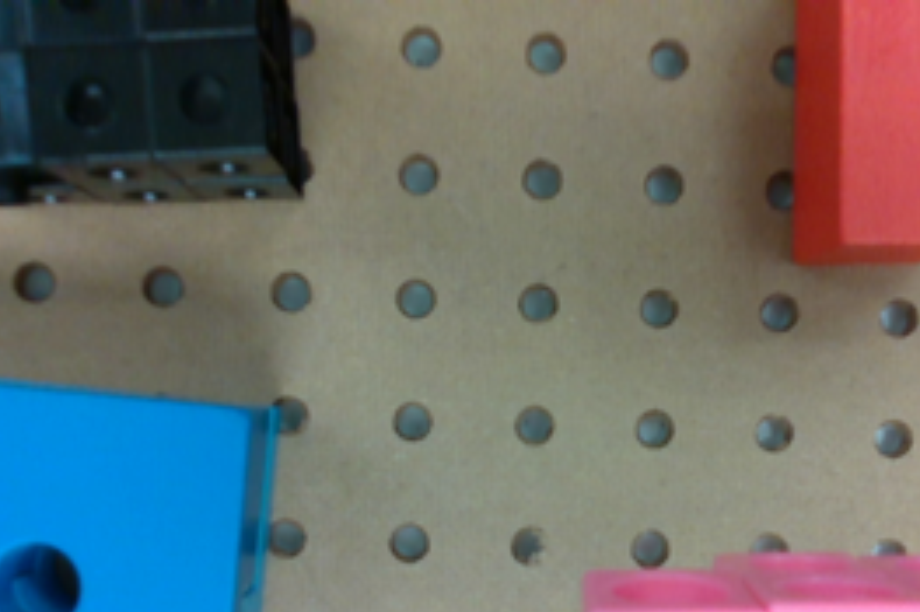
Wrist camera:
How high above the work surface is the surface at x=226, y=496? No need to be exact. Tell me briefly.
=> Its height is 3 centimeters.
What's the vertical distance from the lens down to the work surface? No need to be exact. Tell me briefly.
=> The camera is at 22 centimeters.
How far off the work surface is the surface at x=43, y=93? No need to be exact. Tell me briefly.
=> It's 4 centimeters up.
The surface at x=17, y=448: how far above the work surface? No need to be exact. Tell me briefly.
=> It's 3 centimeters up.
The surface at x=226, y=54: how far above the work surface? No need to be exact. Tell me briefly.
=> Its height is 4 centimeters.
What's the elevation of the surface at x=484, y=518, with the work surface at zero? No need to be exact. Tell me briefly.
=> Its height is 0 centimeters.
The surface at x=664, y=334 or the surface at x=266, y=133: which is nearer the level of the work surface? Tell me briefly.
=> It's the surface at x=664, y=334.
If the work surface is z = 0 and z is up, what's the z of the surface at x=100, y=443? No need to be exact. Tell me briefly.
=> Its height is 3 centimeters.
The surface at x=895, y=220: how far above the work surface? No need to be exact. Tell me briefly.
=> Its height is 3 centimeters.
